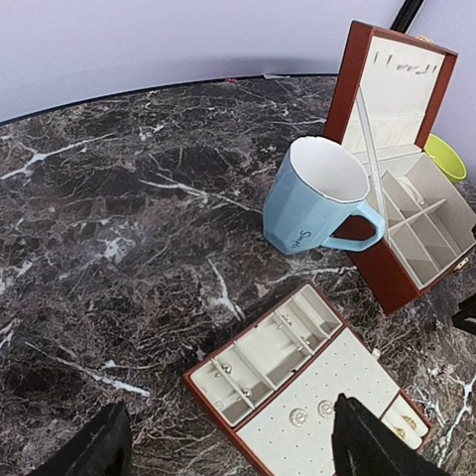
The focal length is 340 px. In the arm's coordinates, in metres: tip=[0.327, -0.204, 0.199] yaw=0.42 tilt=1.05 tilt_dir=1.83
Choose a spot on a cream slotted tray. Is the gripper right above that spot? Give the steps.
Cream slotted tray: at (352, 372)
Going straight down, the gripper lands at: (171, 436)
Error right in the image ≈ 0.160 m
Error up in the image ≈ 0.052 m
Image right, in the arm's axes = (cos(yaw), sin(yaw)) = (cos(0.42), sin(0.42)) = (0.913, 0.408)
Image up, in the arm's axes = (-sin(yaw), cos(yaw)) = (-0.408, 0.913)
Move = error right × image right + error up × image up = 0.160 × (0.913, 0.408) + 0.052 × (-0.408, 0.913) = (0.125, 0.113) m
Target = tip + move = (0.327, -0.204) + (0.125, 0.113) = (0.452, -0.091) m
Distance to move = √(0.125² + 0.113²) = 0.169 m
Lined up (within 0.02 m)? 0.169 ≥ 0.02, so no
